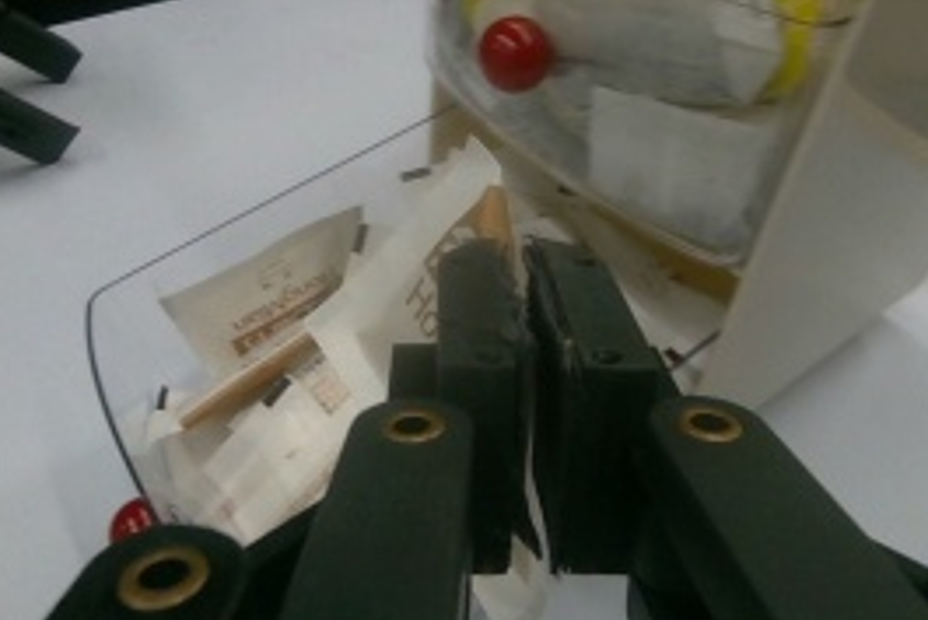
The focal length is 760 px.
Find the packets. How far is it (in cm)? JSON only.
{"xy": [281, 302], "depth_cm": 24.7}
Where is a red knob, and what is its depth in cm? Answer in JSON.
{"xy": [516, 50], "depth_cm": 16.8}
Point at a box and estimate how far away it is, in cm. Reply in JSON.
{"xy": [912, 92], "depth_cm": 16.7}
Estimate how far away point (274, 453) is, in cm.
20.3
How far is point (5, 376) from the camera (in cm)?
26.4
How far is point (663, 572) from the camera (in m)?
0.072
